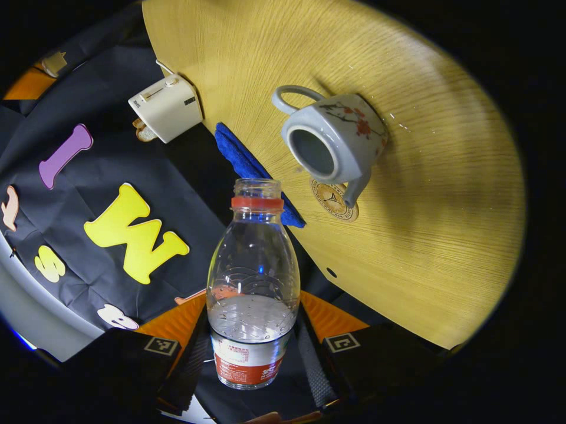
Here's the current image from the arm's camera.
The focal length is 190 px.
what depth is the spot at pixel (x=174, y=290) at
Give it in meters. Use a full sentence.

The photo places the spot at pixel (x=174, y=290) at a depth of 0.583 metres.

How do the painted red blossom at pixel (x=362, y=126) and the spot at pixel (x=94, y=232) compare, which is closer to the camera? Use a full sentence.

Checking the painted red blossom at pixel (x=362, y=126) against the spot at pixel (x=94, y=232), the one with less depth is the painted red blossom at pixel (x=362, y=126).

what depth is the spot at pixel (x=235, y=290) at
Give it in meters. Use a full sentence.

The spot at pixel (x=235, y=290) has a depth from the camera of 0.085 metres.

